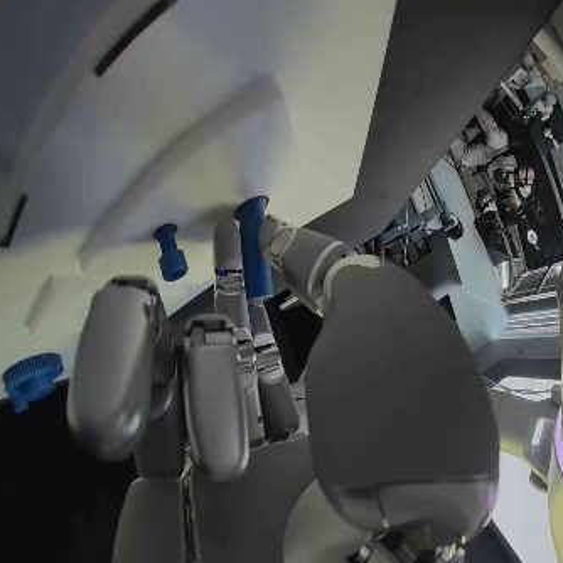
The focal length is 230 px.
Question: At which pixel can you see a blue peg, and how far away, in centimeters?
Answer: (253,240), 12.9 cm

Question: How far is the surface at (265,101) from where the picture was taken? Answer in a sentence.
Answer: The camera is 7.6 cm from the surface at (265,101).

